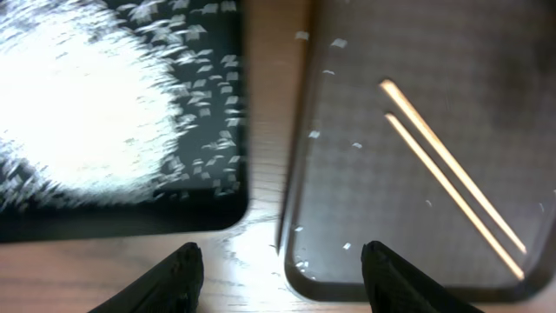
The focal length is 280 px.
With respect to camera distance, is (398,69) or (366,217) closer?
(398,69)

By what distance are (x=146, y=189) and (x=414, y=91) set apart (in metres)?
0.24

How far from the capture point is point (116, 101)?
8.34 inches

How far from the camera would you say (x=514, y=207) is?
288 millimetres

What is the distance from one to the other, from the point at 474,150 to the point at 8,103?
0.39 m

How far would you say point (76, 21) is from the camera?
196 millimetres

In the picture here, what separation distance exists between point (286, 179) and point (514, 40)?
234 millimetres

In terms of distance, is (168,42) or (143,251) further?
(143,251)

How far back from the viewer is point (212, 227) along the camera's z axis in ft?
0.71

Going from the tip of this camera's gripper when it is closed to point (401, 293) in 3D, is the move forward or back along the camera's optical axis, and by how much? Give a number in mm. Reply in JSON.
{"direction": "back", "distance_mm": 27}

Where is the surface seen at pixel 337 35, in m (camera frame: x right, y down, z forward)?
(0.045, -0.097, 0.223)

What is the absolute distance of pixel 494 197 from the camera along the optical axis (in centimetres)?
28.1

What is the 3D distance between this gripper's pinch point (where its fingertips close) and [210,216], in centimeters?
14.7

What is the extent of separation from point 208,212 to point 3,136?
0.16 meters

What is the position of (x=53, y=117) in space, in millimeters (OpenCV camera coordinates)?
(-169, -29, 208)

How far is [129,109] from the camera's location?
0.21 m

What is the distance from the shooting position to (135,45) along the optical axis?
0.20 m

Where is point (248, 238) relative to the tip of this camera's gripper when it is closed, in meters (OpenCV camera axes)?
(-0.028, 0.041, 0.164)

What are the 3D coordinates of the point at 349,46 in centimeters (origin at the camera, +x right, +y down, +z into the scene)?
(5.6, -8.9, 22.6)

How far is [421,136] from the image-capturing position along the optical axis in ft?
0.83

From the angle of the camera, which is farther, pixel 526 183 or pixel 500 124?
pixel 526 183

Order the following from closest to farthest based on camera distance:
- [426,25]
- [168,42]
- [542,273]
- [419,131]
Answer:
[168,42], [426,25], [419,131], [542,273]

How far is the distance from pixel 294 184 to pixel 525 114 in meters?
0.23

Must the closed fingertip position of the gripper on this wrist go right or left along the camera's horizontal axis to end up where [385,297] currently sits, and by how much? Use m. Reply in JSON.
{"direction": "right", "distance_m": 0.031}

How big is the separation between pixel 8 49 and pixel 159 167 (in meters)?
0.13

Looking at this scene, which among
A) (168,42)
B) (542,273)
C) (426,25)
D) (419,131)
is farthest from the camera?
(542,273)

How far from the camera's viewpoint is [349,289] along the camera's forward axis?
0.923 ft
